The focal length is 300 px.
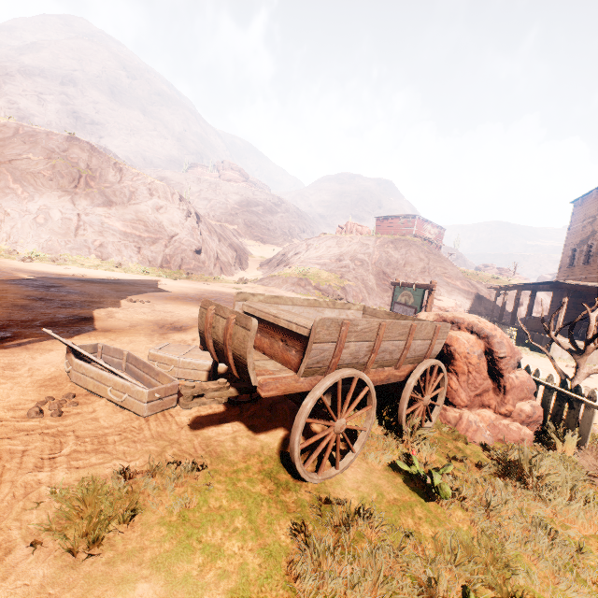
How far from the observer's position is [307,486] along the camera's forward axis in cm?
287

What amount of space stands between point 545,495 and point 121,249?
101 ft

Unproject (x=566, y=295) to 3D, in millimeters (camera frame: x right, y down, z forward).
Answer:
(12793, -156, 14289)

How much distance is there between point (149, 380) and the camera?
14.1 feet

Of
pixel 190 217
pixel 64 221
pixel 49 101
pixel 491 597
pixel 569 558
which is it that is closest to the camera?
pixel 491 597

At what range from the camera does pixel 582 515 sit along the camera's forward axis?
9.68ft

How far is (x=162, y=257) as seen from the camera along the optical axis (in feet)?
93.5

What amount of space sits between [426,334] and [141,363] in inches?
162

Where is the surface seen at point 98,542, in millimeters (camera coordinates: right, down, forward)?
(-1328, 1612, 1980)

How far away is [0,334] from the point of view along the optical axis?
5574 mm

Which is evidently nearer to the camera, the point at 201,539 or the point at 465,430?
the point at 201,539

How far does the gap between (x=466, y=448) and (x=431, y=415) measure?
58 cm

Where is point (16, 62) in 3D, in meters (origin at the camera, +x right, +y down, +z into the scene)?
(-73.38, -61.49, 77.62)

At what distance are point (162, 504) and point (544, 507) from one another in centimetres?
367

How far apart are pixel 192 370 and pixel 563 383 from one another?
5.96 metres

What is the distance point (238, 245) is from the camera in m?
45.9

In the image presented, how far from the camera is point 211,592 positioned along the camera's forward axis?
1810 millimetres

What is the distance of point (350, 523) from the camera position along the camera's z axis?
237 cm

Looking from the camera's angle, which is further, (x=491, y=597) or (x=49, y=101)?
(x=49, y=101)

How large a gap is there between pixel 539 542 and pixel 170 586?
2940 mm

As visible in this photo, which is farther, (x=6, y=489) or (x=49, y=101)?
(x=49, y=101)

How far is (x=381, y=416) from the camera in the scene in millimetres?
4465

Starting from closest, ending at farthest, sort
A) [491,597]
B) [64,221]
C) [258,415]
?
[491,597]
[258,415]
[64,221]
